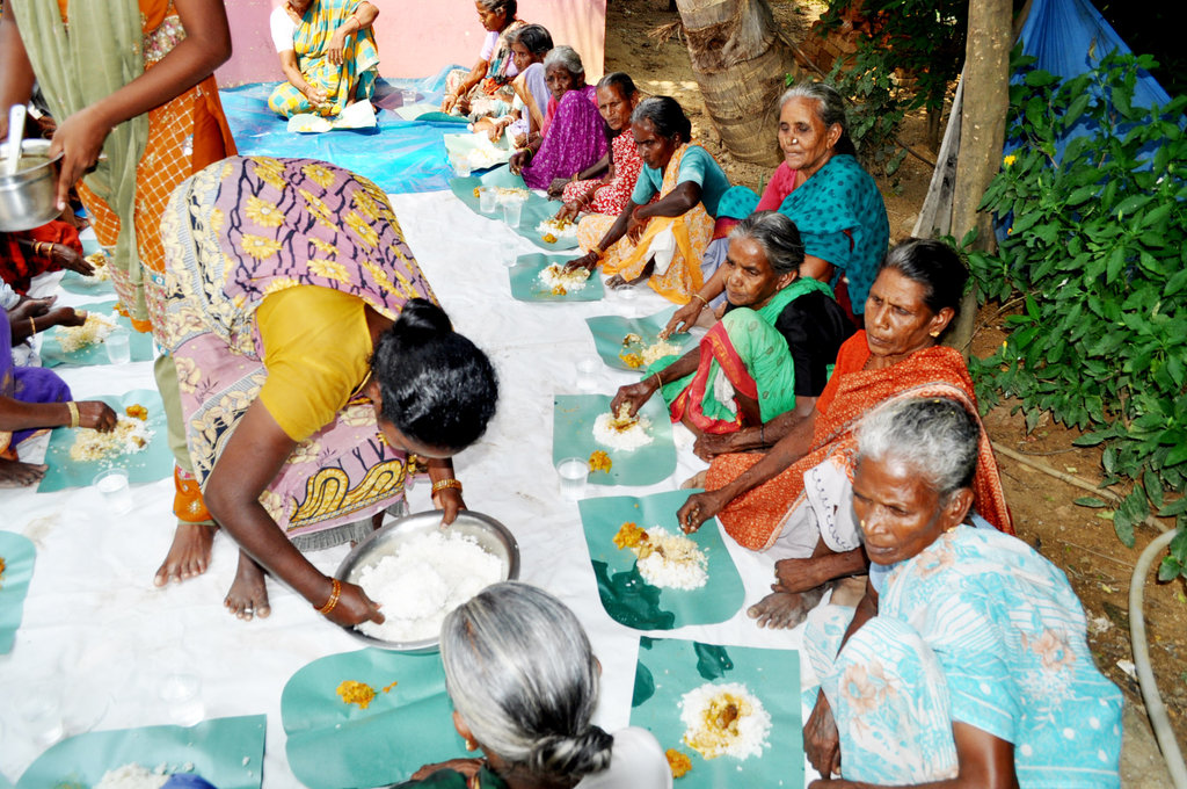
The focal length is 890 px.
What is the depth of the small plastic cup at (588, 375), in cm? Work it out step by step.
Endpoints: (586, 358), (587, 393)
Physical size ≈ 10.1 cm
Size in the image = √((587 − 586)² + (393 − 358)²) = 35 px
Depth = focal length × physical size / size in the image = 890 × 10.1 / 35 = 256.8 cm
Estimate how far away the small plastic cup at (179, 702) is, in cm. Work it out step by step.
Endpoints: (182, 673), (182, 725)
Physical size ≈ 9.8 cm
Size in the image = 725 − 673 = 52 px
Depth = focal length × physical size / size in the image = 890 × 9.8 / 52 = 167.7 cm
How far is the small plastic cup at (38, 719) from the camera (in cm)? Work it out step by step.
Endpoints: (42, 685), (42, 746)
Physical size ≈ 11.1 cm
Size in the image = 746 − 685 = 61 px
Depth = focal length × physical size / size in the image = 890 × 11.1 / 61 = 162.0 cm
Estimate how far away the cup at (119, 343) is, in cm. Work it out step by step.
Endpoints: (117, 326), (117, 364)
Physical size ≈ 11.3 cm
Size in the image = 364 − 326 = 38 px
Depth = focal length × physical size / size in the image = 890 × 11.3 / 38 = 264.7 cm
